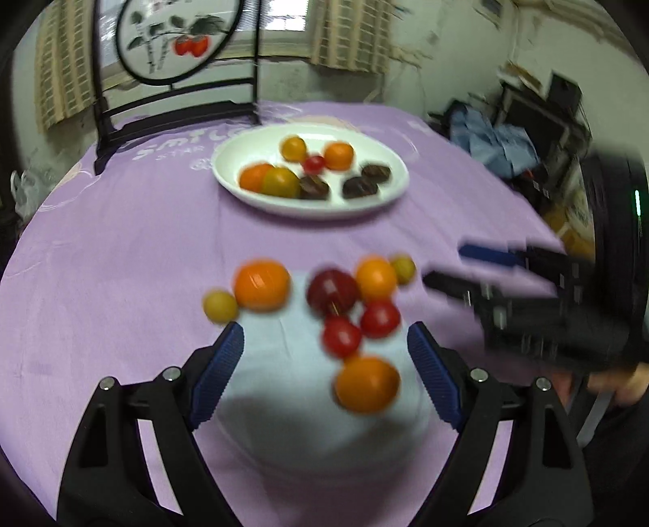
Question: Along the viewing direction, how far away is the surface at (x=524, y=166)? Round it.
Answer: Around 0.72 m.

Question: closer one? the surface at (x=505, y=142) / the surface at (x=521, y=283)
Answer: The surface at (x=521, y=283).

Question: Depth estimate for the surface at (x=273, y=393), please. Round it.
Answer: Around 0.14 m.

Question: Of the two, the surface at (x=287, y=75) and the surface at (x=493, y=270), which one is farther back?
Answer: The surface at (x=287, y=75).

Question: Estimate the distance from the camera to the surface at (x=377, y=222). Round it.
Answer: Around 0.27 m.

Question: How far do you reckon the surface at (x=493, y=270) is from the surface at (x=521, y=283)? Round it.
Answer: Around 0.04 m.

